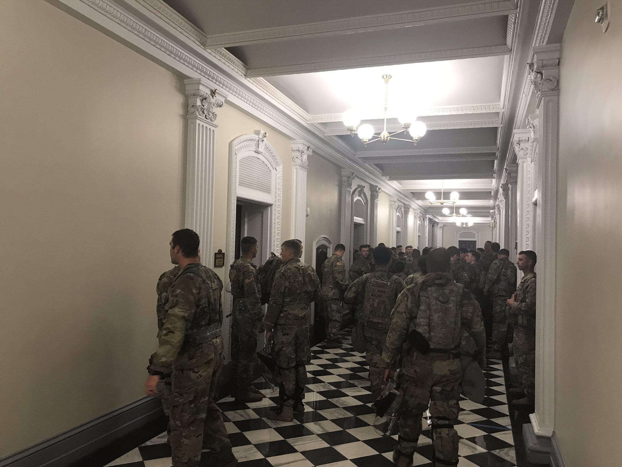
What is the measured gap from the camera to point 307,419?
4703mm

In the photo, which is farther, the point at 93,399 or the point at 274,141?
the point at 274,141

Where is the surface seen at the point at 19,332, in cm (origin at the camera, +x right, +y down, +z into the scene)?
(-199, 68, 305)

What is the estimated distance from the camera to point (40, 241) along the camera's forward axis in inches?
125

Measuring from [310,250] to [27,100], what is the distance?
606 centimetres

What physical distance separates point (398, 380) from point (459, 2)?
322cm

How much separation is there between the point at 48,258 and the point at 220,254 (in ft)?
7.94

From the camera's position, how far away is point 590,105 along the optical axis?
2512 millimetres

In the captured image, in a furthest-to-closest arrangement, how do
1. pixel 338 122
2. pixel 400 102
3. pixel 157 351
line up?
pixel 338 122 > pixel 400 102 > pixel 157 351

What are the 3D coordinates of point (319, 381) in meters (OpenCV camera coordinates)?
(0.11, 2.01, 6.05)

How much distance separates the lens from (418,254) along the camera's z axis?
8.59m

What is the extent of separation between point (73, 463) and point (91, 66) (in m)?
3.13

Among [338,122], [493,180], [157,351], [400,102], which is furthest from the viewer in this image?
[493,180]

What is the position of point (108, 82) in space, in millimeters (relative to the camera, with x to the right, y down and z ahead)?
(-1734, -1292, 3809)

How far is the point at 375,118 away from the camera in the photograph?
7367mm

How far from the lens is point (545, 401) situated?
145 inches

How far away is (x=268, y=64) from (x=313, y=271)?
2.63 metres

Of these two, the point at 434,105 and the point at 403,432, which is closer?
the point at 403,432

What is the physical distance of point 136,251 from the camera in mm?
4141

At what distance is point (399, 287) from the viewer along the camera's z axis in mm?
5133

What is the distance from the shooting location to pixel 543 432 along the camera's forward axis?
368 cm

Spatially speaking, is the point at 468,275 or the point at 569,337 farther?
the point at 468,275

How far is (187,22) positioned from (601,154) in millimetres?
3812
